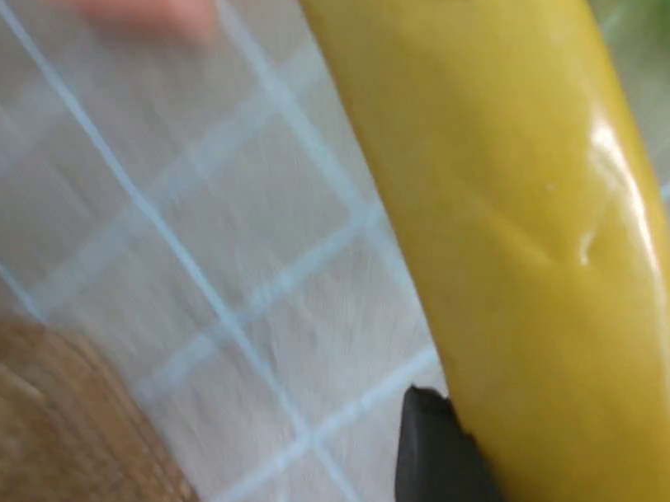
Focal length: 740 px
> Distance of the banana seen at (x=525, y=199) from the lens in millimetres?
88 mm
> At what distance from the camera does the surface at (x=264, y=31) appear in millimetres?
203 mm
> The surface at (x=576, y=429) or the surface at (x=87, y=235): which one is farther away from the camera?
the surface at (x=87, y=235)
